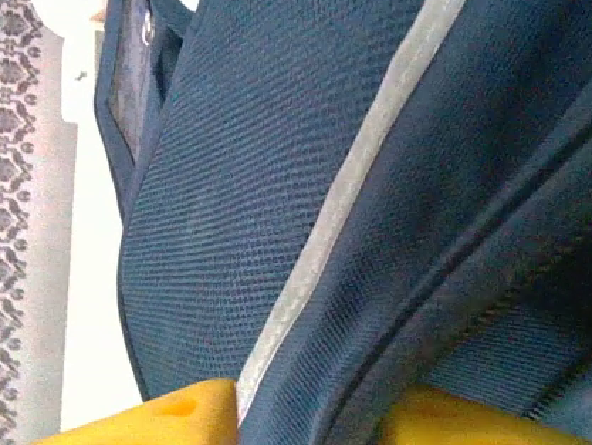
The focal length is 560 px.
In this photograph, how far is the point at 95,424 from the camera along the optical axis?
2.98 inches

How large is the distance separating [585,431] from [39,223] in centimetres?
70.1

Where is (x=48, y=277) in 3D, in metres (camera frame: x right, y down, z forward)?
(-0.307, 0.068, 0.700)

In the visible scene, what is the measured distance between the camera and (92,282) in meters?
0.583

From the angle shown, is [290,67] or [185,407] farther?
[290,67]

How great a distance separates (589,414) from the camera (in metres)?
0.097

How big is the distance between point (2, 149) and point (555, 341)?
2.312ft

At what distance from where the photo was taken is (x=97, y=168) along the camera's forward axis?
58.7cm

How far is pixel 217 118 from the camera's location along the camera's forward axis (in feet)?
0.501

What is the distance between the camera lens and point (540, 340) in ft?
0.313

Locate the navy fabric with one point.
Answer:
(318,61)

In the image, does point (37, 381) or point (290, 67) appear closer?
point (290, 67)

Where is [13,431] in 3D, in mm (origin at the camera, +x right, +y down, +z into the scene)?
(-336, 248, 676)

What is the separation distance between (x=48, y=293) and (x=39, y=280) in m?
0.020

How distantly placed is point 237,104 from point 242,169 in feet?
0.059

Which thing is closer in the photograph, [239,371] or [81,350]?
[239,371]

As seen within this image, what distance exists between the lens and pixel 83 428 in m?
0.074

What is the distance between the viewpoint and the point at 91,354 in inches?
22.76
